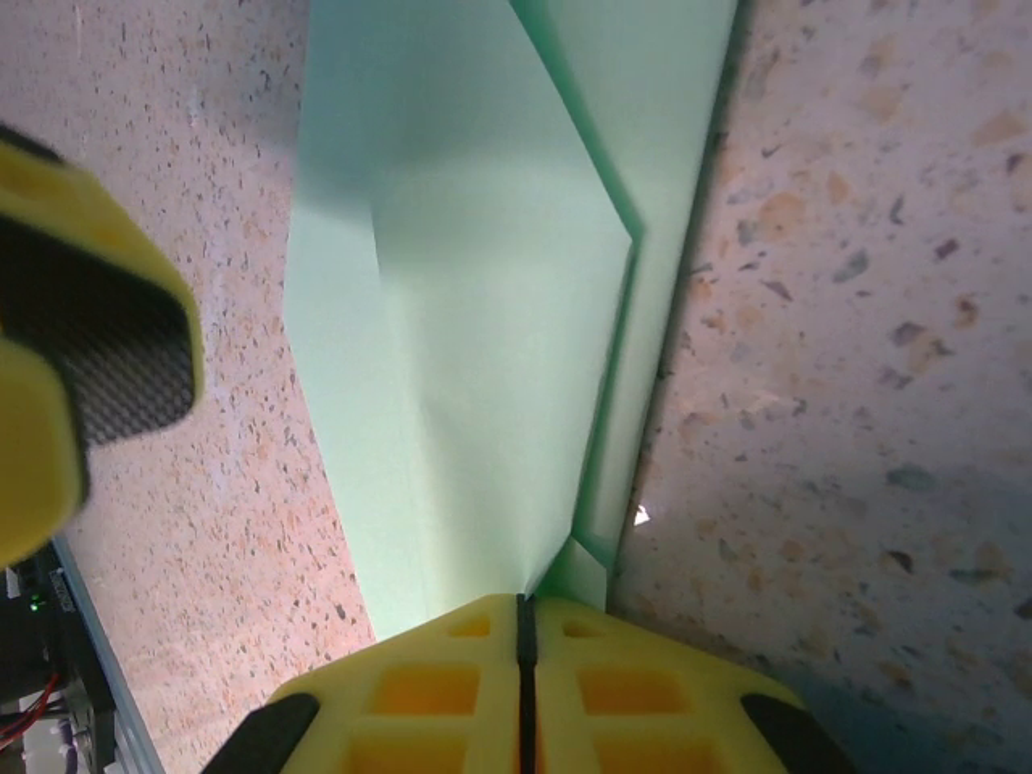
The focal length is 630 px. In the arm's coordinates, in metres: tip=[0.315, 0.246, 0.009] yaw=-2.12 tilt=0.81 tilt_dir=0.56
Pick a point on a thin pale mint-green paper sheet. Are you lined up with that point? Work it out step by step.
Thin pale mint-green paper sheet: at (489, 157)
Spot straight below the gripper: (546, 618)
Offset right in the image ≈ -0.006 m
Offset up in the image ≈ 0.068 m
Image right, in the arm's axes = (cos(yaw), sin(yaw)) = (cos(-2.12), sin(-2.12)) = (-0.522, -0.853)
Image up, in the arm's axes = (-sin(yaw), cos(yaw)) = (0.853, -0.522)
Move = offset right · image right + offset up · image up = -0.006 · (-0.522, -0.853) + 0.068 · (0.853, -0.522) = (0.061, -0.030) m
New position = tip + move = (0.315, 0.246) + (0.061, -0.030) = (0.376, 0.216) m
Distance to move = √(0.061² + (-0.030)²) = 0.068 m
Lined up (within 0.02 m)? 0.068 ≥ 0.02, so no
